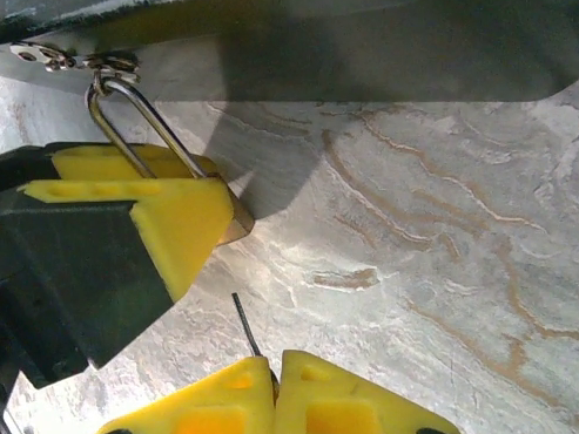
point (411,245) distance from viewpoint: 13 cm
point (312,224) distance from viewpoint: 16 cm
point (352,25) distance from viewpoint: 8 cm
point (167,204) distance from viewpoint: 14 cm
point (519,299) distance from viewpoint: 12 cm
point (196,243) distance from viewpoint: 15 cm
